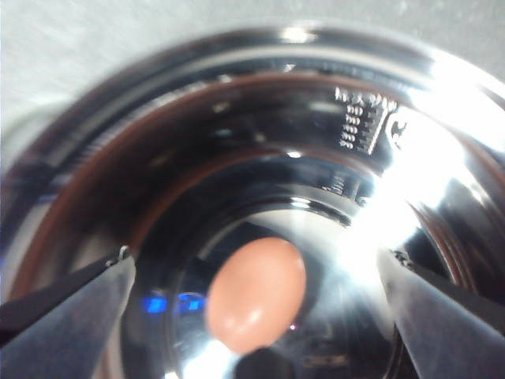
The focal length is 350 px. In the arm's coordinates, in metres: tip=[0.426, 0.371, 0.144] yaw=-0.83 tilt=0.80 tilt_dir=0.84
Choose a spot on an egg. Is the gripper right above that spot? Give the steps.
Egg: pixel (256, 294)
Going straight down, the gripper lands at: (264, 273)
Gap right in the picture ≈ -0.003 m
Gap up in the picture ≈ -0.009 m
Picture right, in the arm's axes = (cos(yaw), sin(yaw)) = (cos(-0.83), sin(-0.83)) = (0.675, -0.738)
Picture up, in the arm's axes = (-sin(yaw), cos(yaw)) = (0.738, 0.675)
Move = gap right * picture right + gap up * picture up = -0.003 * (0.675, -0.738) + (-0.009) * (0.738, 0.675) = (-0.009, -0.004) m
Target = tip + move = (0.426, 0.371) + (-0.009, -0.004) = (0.417, 0.367) m
Length of the move = sqrt((-0.009)^2 + (-0.004)^2) = 0.010 m
Lined up (within 0.02 m)? 0.010 < 0.02, so yes
